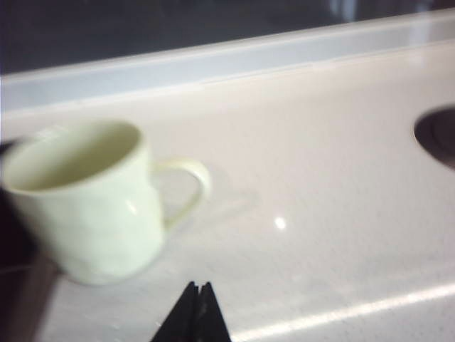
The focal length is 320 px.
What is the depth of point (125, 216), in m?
0.207
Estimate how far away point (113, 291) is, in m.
0.220
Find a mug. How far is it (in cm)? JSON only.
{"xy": [81, 199], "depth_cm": 18.7}
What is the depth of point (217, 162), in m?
0.339
